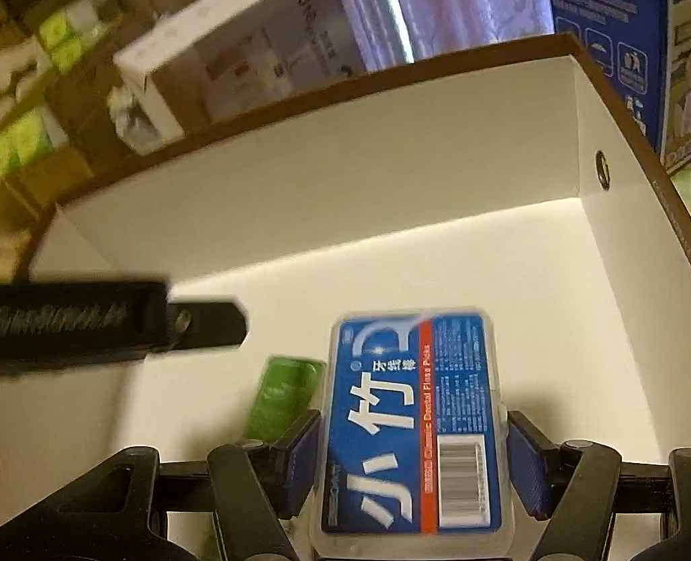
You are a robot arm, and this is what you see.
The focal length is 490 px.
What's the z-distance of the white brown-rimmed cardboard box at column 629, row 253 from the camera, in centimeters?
Estimated at 20.0 cm.
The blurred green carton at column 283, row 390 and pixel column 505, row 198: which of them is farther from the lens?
I think pixel column 505, row 198.
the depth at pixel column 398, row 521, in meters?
Somewhere near 0.106 m.
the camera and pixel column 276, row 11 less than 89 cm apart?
yes
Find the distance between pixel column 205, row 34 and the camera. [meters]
Roughly 0.344 m from the viewpoint.
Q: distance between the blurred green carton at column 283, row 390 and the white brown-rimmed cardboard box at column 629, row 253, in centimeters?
16.7 cm
